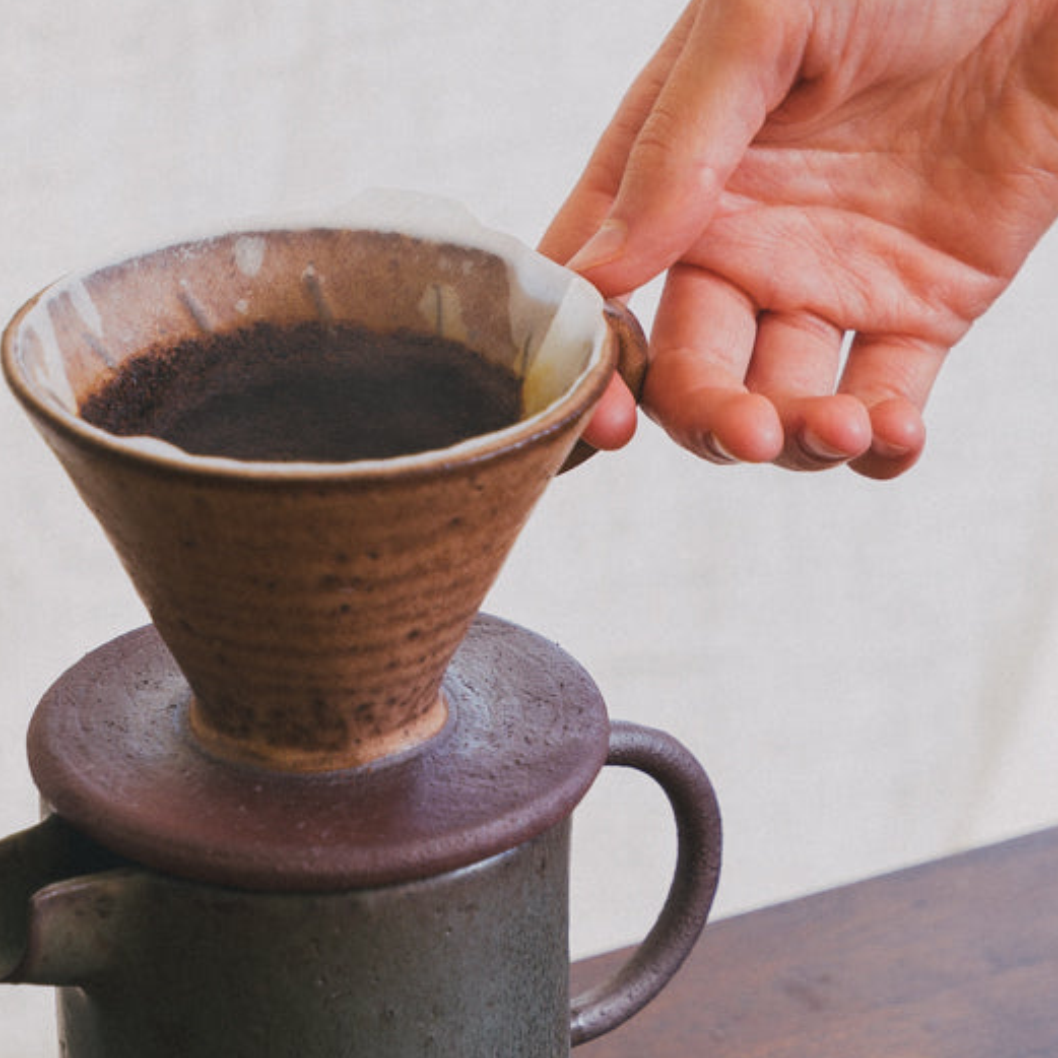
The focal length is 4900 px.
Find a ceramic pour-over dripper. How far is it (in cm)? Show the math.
Location: (317, 541)
Edge pixels: (200, 738), (443, 212)
Apparent span = sqrt((443 - 200)^2 + (738 - 212)^2) = 579 px
Actual span: about 11.6 cm
Distance from the camera = focal length * actual span / apparent span = 4900 * 11.6 / 579 = 98.2 cm
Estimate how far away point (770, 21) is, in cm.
121.8
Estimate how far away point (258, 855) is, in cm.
97.6
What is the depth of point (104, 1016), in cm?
102.1
